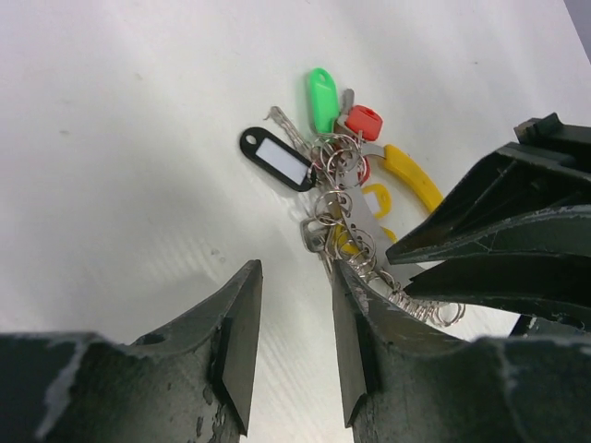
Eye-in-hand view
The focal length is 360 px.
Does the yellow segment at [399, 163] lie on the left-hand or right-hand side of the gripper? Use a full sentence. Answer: Compared with the jaws, the yellow segment at [399, 163] is off to the right.
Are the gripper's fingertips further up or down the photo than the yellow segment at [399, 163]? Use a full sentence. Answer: The gripper's fingertips are further down in the photo.
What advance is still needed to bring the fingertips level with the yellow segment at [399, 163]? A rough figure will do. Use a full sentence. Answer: Along the gripper's pointing direction, the yellow segment at [399, 163] lies ahead of the fingertips by 0.10 meters.
